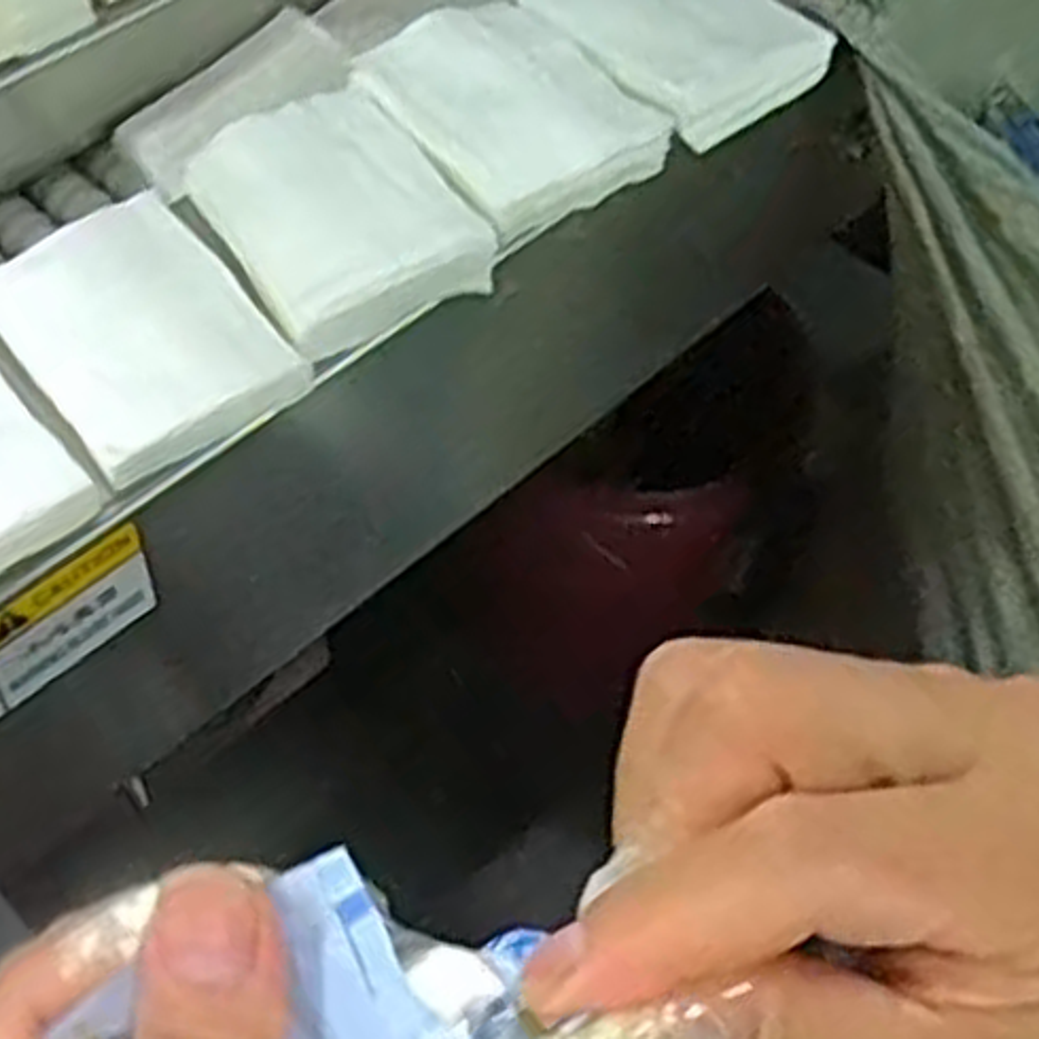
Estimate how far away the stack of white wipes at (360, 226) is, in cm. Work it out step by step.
Endpoints: (254, 114), (403, 323)
Actual size ≈ 8.6 cm
Size in the image = √((403 − 254)² + (323 − 114)²) = 257 px
Focal length ≈ 1420 px
Depth = focal length × actual size ÷ size in the image = 1420 × 8.6 ÷ 257 = 47.5 cm
